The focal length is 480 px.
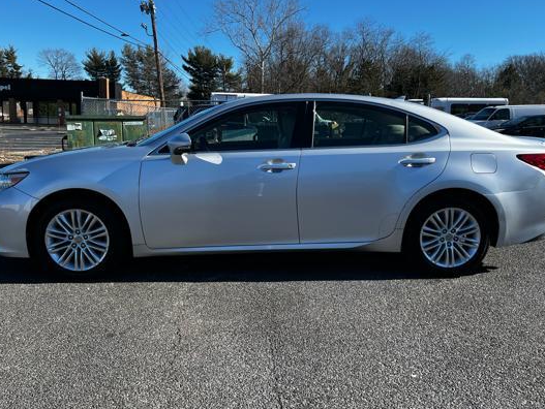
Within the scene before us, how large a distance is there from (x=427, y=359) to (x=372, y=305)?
832 mm

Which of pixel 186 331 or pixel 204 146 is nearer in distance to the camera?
pixel 186 331

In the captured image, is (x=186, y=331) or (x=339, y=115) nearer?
(x=186, y=331)

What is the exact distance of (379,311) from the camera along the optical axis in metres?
3.68

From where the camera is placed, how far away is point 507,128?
19778mm

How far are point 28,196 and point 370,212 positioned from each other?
2951mm

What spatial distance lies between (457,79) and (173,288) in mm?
65133

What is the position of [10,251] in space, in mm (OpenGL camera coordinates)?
(-2283, -408, -4205)

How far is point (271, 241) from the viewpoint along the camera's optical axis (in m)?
4.25

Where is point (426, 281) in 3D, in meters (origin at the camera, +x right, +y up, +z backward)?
(1.37, -0.68, -4.32)

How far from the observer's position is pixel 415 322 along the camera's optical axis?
138 inches

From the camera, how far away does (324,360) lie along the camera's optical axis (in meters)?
2.98

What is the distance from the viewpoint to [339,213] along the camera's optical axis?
419cm

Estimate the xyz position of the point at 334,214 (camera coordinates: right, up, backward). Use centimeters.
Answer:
(54, -8, -419)

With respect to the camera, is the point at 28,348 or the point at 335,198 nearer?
the point at 28,348

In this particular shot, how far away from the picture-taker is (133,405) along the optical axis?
255 centimetres

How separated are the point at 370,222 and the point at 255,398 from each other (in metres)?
2.07

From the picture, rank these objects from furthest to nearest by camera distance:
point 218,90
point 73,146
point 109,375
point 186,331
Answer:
1. point 218,90
2. point 73,146
3. point 186,331
4. point 109,375

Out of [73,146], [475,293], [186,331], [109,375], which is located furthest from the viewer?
[73,146]

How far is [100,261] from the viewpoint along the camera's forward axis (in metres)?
4.26

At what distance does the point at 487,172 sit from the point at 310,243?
1.67m

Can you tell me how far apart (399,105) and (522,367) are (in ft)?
7.87

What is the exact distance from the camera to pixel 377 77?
5013 cm
